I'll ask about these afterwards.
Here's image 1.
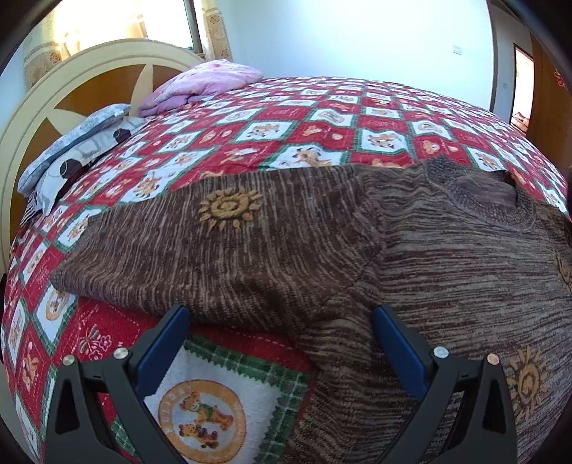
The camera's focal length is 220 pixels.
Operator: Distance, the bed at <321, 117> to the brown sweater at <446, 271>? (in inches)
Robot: About 13.8 inches.
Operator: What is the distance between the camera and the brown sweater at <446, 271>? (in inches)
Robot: About 4.4 inches.
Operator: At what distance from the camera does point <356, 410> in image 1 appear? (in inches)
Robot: About 2.8 inches.
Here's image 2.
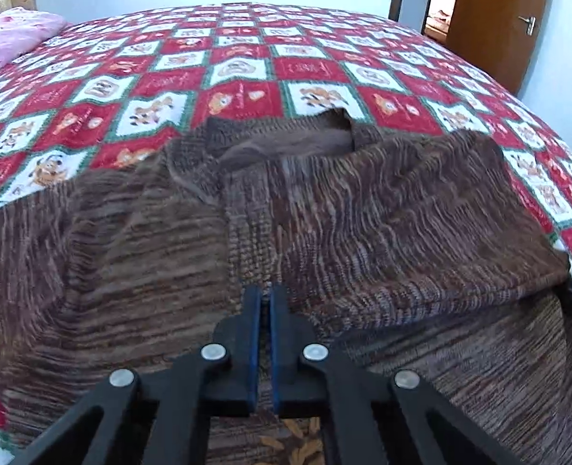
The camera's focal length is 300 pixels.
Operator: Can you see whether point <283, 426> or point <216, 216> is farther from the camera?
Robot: Point <216, 216>.
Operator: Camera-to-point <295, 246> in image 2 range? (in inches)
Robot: About 6.4 inches.
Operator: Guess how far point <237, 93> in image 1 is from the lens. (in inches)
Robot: About 28.8 inches.
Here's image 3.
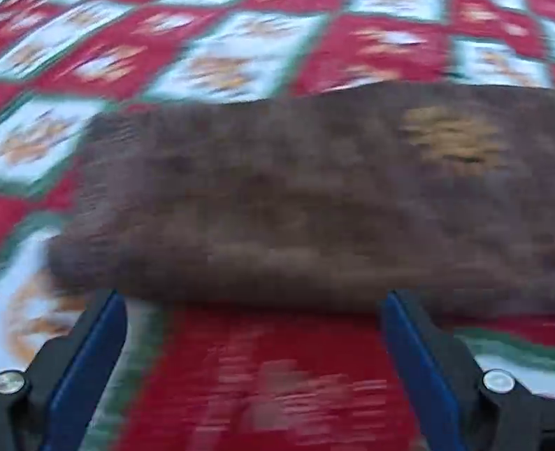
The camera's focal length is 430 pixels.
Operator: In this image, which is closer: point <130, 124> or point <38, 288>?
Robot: Point <38, 288>.
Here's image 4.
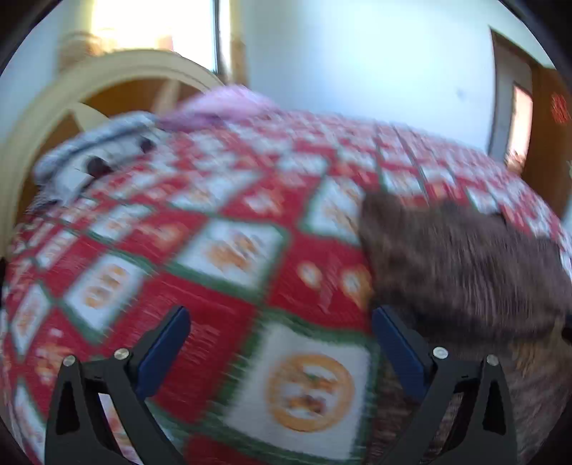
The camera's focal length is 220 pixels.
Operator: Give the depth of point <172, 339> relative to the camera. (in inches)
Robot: About 3.3 inches.
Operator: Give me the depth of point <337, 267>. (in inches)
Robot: About 7.3 inches.
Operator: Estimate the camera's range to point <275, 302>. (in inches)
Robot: About 6.1 inches.
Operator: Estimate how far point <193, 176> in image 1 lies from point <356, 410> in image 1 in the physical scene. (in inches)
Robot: About 10.5 inches.
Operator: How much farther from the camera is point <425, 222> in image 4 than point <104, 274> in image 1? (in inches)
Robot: 3.6 inches.
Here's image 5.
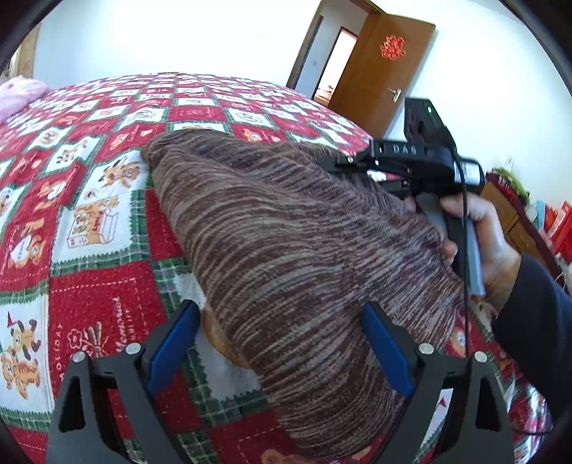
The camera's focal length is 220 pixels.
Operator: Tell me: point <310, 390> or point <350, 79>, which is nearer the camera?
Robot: Point <310, 390>.
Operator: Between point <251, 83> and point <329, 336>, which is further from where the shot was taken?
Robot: Point <251, 83>.
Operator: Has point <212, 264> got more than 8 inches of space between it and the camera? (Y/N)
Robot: N.
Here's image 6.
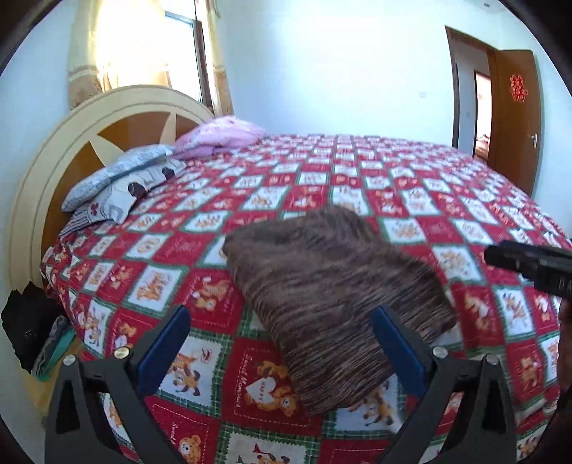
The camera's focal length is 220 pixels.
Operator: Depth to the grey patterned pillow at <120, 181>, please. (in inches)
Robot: About 22.1 inches.
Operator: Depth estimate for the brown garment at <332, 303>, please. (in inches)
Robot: About 7.6 inches.
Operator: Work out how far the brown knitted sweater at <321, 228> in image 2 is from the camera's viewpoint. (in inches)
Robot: About 6.7 inches.
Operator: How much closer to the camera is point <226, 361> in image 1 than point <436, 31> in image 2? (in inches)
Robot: 120.4 inches.
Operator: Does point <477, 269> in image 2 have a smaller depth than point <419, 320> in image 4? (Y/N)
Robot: N.
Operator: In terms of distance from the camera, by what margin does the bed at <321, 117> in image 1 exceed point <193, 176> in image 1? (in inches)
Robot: About 4.4 inches.
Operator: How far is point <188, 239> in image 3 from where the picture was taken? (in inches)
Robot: About 6.6 inches.
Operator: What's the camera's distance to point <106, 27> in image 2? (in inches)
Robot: About 25.4 inches.
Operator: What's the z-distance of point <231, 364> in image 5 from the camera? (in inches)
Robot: About 3.9 inches.
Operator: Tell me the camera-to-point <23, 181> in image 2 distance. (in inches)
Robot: About 7.5 inches.
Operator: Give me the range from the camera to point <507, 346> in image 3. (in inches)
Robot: About 5.7 inches.
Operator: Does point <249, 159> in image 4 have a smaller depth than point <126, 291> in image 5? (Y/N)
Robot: N.
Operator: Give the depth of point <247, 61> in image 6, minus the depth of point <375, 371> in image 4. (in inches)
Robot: 65.3 inches.
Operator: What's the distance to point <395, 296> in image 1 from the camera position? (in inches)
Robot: About 4.4 inches.
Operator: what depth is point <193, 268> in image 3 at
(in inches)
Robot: About 6.1 inches.
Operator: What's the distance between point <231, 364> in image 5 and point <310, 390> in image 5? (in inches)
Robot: About 1.8 inches.
